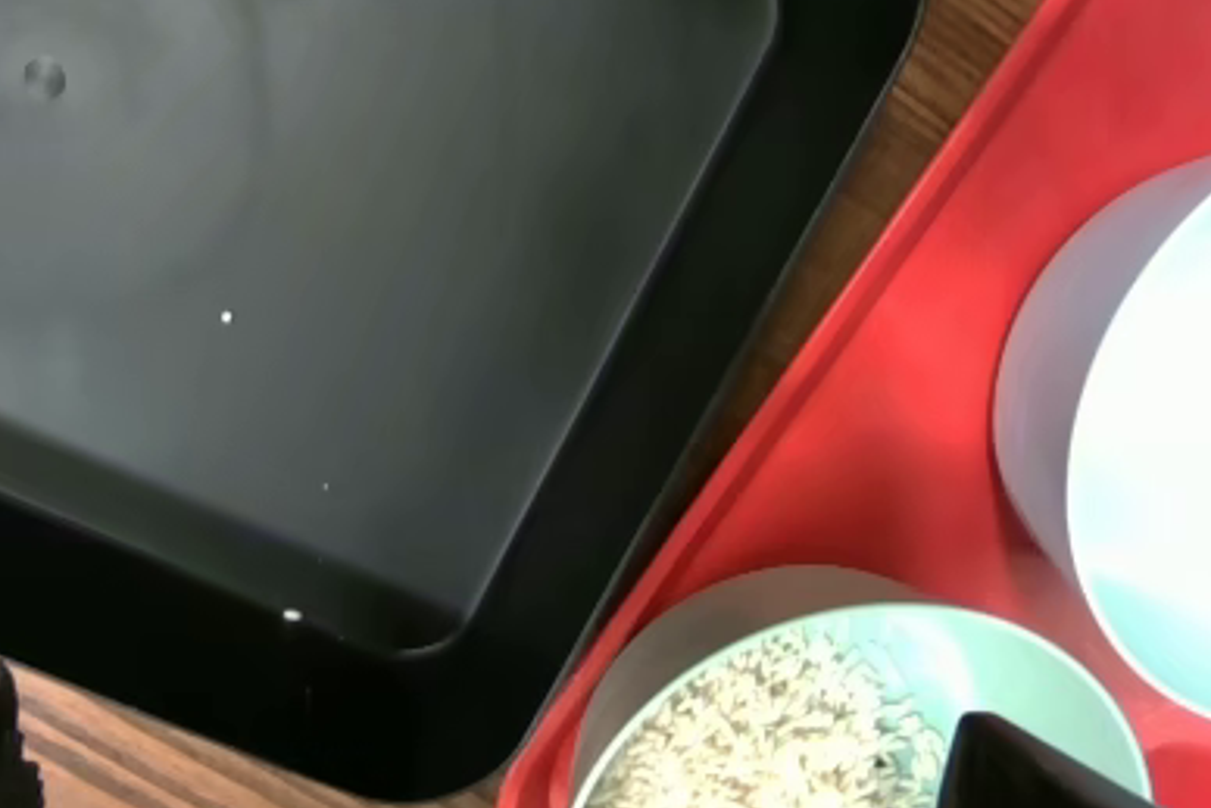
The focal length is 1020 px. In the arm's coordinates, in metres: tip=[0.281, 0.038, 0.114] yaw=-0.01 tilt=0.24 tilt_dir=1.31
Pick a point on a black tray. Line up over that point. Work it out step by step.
Black tray: pixel (151, 216)
Going straight down, the gripper lands at: (448, 434)
Error right in the picture ≈ -0.060 m
Error up in the picture ≈ 0.045 m
Picture right, in the arm's axes = (cos(yaw), sin(yaw)) = (cos(-0.01), sin(-0.01)) = (1.000, -0.010)
Picture up, in the arm's axes = (-sin(yaw), cos(yaw)) = (0.010, 1.000)
Move = error right × picture right + error up × picture up = -0.060 × (1.000, -0.010) + 0.045 × (0.010, 1.000) = (-0.060, 0.046) m
New position = tip + move = (0.281, 0.038) + (-0.060, 0.046) = (0.221, 0.084) m
Distance to move = √((-0.060)² + 0.046²) = 0.076 m
Lined up to begin with (within 0.02 m)? 0.076 ≥ 0.02, so no
